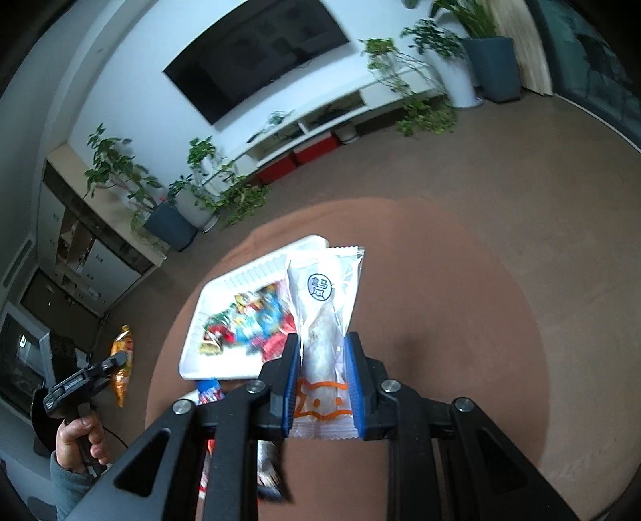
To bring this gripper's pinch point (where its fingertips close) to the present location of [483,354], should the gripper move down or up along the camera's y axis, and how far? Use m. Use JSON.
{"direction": "down", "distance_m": 0.033}

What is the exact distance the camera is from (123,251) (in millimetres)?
2507

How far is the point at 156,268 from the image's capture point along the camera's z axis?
277.5cm

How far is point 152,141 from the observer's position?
170.5 centimetres

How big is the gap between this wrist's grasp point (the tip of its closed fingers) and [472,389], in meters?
0.149

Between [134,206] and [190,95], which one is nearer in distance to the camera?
[190,95]

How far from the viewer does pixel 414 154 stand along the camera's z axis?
1.259 meters

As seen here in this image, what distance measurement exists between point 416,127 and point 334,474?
1900mm

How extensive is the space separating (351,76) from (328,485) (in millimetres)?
2175

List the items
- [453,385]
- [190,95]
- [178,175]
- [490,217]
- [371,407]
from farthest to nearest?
1. [178,175]
2. [190,95]
3. [490,217]
4. [453,385]
5. [371,407]

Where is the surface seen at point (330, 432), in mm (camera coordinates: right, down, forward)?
(4, 66, 90)

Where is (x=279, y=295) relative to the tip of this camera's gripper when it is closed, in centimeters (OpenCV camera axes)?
(-5.9, -1.2, 20.2)

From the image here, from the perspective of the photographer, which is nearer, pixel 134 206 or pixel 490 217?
pixel 490 217

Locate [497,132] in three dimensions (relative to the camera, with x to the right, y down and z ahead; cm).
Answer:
(106.0, -87.5, 100.8)

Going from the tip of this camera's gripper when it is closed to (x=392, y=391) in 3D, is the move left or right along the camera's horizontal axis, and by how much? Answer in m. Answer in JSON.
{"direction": "right", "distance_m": 0.022}

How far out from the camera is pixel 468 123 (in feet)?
3.891

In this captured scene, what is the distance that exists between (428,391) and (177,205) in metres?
2.475

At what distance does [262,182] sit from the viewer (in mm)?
2028

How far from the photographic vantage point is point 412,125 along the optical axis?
4.754ft

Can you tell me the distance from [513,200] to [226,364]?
112.6cm

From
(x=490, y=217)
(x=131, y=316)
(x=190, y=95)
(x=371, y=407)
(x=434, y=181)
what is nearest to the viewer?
(x=371, y=407)

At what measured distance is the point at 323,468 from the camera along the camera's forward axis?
0.620 feet

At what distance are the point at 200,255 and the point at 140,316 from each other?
1.186m

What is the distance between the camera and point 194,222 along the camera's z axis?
2.179 metres

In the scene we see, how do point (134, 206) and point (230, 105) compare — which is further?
point (134, 206)

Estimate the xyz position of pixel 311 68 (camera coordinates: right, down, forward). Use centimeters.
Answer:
(-7.8, -161.8, 138.9)

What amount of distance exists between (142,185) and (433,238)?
105.92 inches
